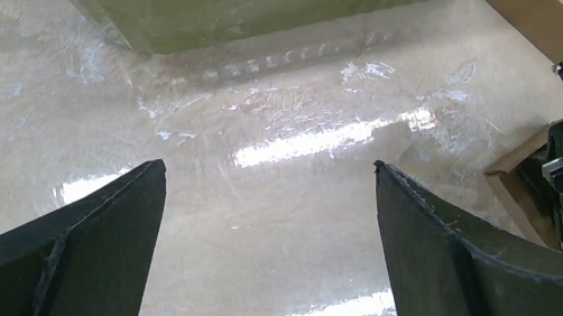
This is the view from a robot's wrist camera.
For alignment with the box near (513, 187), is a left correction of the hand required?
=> nope
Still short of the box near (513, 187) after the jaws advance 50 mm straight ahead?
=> yep
